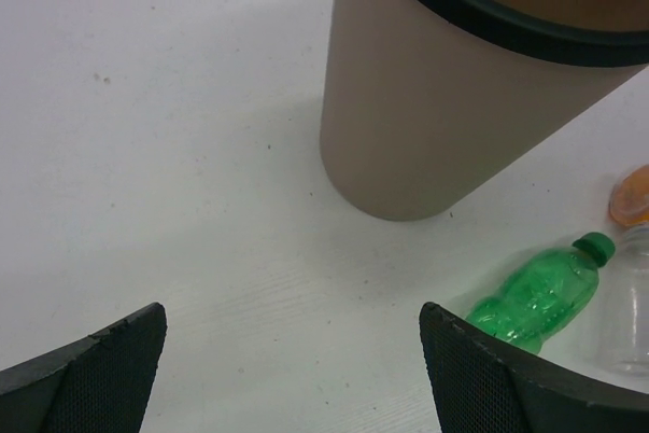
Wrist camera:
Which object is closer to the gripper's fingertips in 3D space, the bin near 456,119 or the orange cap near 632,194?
bin
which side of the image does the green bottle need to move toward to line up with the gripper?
left
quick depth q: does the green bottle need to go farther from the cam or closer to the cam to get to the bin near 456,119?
closer
